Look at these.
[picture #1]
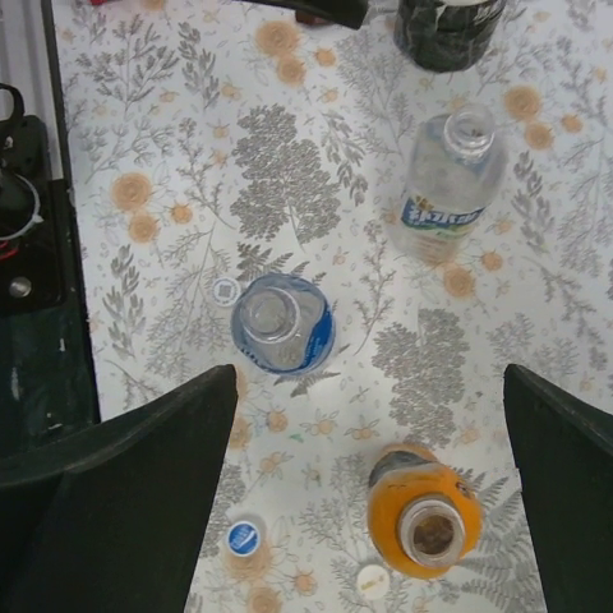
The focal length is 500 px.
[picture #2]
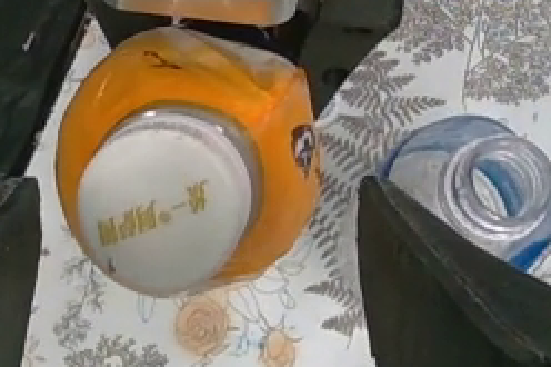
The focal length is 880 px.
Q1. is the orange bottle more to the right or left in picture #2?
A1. Left.

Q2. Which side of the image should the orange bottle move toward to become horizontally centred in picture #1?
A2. Left.

